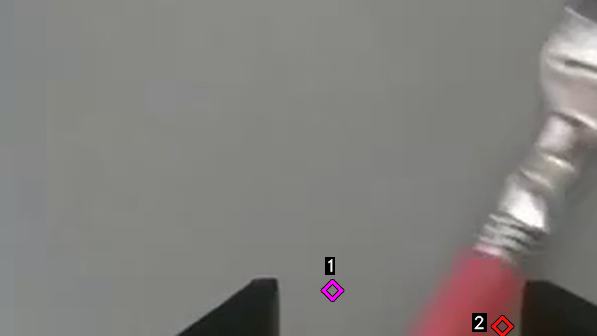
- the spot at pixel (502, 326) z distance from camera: 12.6 centimeters
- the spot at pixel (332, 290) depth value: 14.2 centimeters
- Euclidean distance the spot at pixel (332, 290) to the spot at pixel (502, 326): 3.7 centimeters
